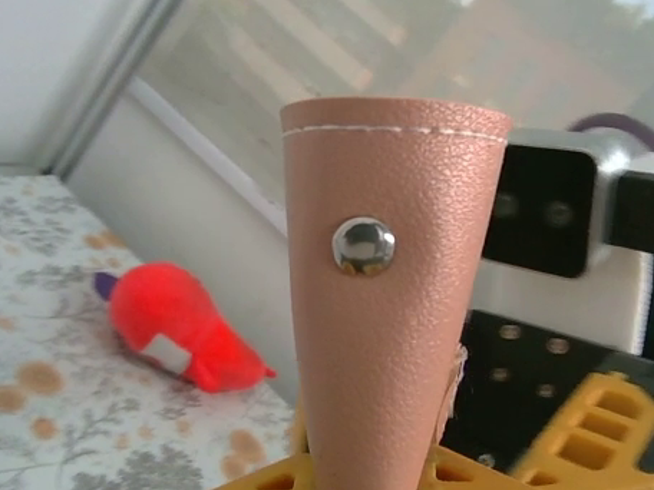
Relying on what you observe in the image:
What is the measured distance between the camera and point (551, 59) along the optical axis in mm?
693

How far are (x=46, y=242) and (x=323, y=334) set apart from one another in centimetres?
69.0

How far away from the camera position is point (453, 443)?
0.621ft

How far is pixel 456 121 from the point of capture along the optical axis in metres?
0.061

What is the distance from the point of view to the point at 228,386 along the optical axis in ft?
2.049

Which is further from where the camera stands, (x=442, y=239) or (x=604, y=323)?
(x=604, y=323)

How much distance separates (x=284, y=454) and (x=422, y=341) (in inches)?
24.71

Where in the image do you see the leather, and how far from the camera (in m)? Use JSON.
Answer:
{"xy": [389, 356], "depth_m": 0.061}

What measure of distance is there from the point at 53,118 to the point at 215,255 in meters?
0.299

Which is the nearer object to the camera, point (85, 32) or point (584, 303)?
point (584, 303)

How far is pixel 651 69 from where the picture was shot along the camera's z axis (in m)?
0.662

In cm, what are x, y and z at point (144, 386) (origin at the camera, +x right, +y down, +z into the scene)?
(-18.8, 14.6, 58.4)

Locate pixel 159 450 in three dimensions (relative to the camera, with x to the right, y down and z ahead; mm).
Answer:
(-157, 194, 528)

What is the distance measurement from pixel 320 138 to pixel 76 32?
0.812m

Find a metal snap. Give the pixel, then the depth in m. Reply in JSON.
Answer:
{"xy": [363, 245], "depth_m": 0.059}

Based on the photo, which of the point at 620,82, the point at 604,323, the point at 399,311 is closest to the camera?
the point at 399,311

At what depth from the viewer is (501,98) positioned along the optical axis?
2.350ft

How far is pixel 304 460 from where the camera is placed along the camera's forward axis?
84mm

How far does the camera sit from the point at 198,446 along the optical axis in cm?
56.4
